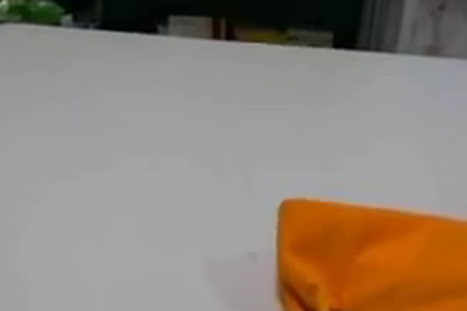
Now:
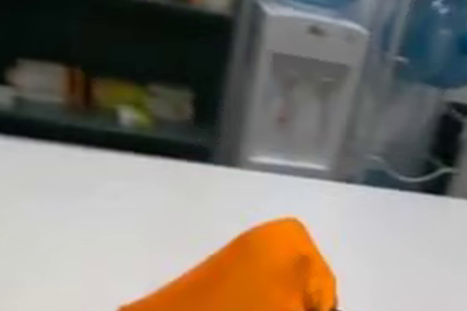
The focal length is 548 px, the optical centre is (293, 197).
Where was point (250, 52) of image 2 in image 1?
out of view
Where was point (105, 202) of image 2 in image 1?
[334, 85]
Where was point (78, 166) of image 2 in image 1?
[294, 59]
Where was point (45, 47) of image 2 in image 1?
[189, 0]
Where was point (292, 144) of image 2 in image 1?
hidden
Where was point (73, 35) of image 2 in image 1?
out of view
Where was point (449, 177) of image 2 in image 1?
out of view
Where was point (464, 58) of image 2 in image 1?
out of view
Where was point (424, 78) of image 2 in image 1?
out of view
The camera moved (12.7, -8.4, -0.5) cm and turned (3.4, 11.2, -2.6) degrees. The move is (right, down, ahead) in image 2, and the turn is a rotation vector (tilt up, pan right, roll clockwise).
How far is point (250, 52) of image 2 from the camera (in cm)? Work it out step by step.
Match in image 1: out of view, so can't triangulate
Depth by eye ≈ 161.4 cm
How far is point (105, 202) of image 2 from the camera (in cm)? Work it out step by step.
Match in image 1: (334, 85)
Lens distortion: small
Corrected for the turn = (334, 85) rotated by (-3.4, -11.2, 2.6) degrees = (231, 118)
Shift in x = 231 − 105 = 126 px
Pixels from centre = 231 − 293 = -62 px
Depth = (focal length × move right − pixels from centre × move ahead) ÷ shift = (548 × 12.7 − (-62) × (-0.5)) ÷ 126 = (6959.6 − 31) ÷ 126 = 6928.6 ÷ 126 = 55.0 cm
